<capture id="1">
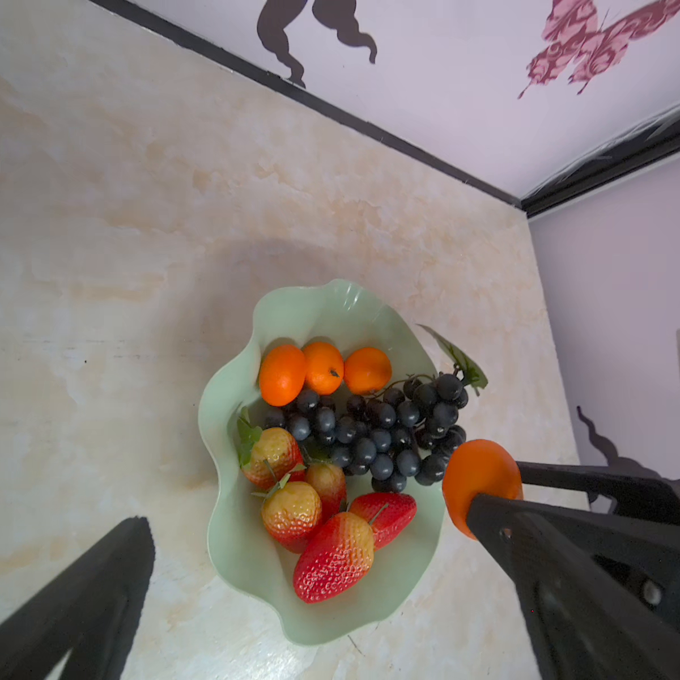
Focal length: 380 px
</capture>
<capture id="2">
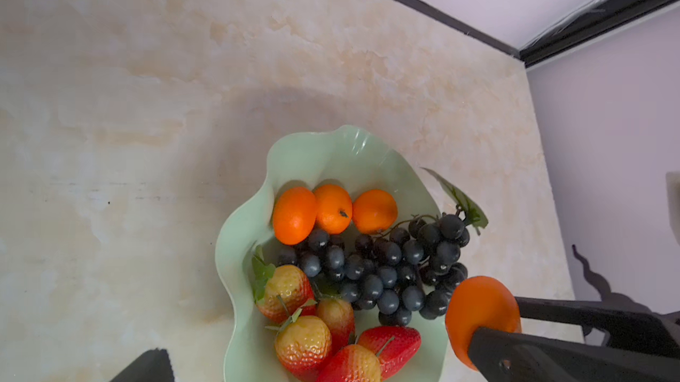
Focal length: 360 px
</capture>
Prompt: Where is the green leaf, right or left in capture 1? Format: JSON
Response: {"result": "right"}

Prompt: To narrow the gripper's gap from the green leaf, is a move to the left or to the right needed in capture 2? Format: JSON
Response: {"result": "right"}

